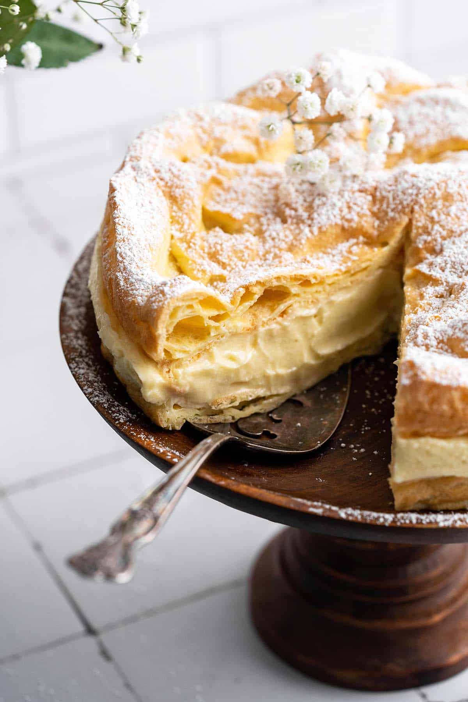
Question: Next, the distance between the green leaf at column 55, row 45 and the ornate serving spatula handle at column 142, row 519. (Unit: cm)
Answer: 30cm.

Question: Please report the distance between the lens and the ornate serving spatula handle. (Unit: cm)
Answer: 60cm.

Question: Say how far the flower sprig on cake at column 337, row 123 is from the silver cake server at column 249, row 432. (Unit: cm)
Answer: 20cm.

